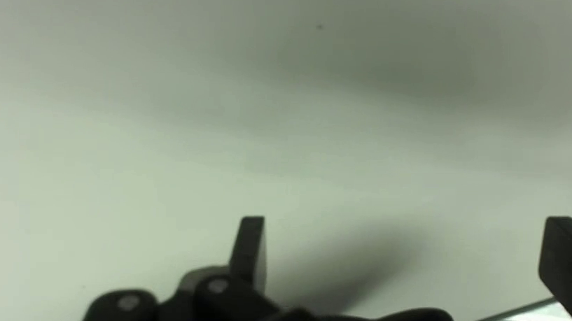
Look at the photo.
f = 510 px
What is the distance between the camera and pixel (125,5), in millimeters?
The camera is 183 millimeters from pixel (125,5).
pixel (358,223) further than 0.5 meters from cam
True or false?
False
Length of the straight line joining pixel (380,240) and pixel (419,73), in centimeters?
About 6.6 centimeters, straight-line.
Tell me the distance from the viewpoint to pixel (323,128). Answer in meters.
Maybe 0.190 meters.
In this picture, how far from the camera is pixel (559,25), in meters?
0.176 meters or so.
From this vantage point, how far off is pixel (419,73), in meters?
The camera is 0.183 meters from pixel (419,73).
